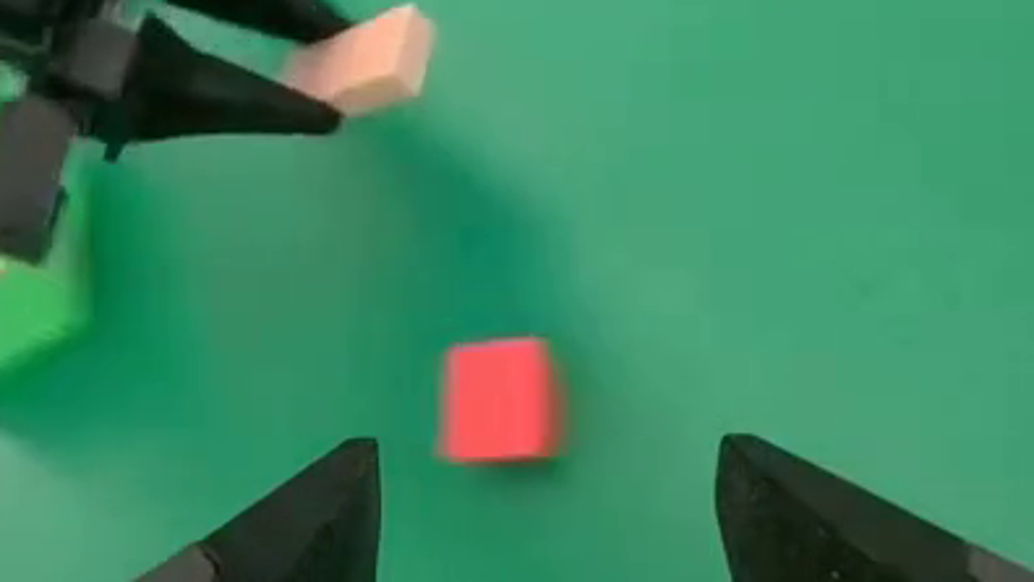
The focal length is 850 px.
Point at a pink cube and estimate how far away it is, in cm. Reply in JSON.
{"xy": [502, 403], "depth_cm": 25.9}
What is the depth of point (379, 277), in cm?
33.3
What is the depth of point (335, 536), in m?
0.081
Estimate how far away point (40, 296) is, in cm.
38.6
